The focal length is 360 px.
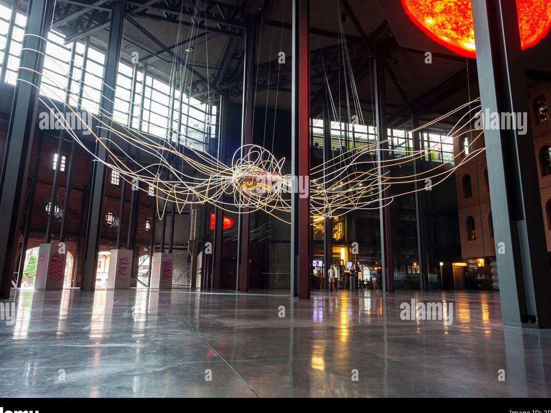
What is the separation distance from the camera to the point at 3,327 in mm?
3199

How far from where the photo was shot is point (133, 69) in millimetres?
21165

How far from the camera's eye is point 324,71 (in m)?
20.0

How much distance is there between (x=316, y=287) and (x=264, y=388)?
910 inches

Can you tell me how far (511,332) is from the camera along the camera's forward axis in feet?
11.4

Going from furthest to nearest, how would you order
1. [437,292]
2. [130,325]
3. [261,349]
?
[437,292] > [130,325] > [261,349]

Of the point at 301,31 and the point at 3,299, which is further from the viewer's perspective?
the point at 301,31

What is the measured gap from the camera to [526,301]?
12.6 ft

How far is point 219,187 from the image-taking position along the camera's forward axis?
2270cm

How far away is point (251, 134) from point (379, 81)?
26.2 feet

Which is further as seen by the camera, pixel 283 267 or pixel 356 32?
pixel 283 267

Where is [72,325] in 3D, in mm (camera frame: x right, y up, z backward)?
(-1949, -1143, -3495)

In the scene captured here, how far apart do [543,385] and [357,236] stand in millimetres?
24576

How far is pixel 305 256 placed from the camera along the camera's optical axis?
968 cm

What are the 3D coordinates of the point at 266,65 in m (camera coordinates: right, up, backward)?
(-0.48, 8.12, -20.73)

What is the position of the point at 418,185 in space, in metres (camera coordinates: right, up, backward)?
(10.47, 1.56, -26.18)

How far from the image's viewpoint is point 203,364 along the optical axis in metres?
1.86

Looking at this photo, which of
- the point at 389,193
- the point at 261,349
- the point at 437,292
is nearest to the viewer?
the point at 261,349

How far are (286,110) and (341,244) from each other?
10.5 meters

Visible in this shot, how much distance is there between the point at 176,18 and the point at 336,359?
18505 millimetres

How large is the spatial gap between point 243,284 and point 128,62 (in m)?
15.2

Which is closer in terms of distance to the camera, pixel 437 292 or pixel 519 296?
pixel 519 296

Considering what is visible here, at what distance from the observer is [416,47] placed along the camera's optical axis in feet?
31.3
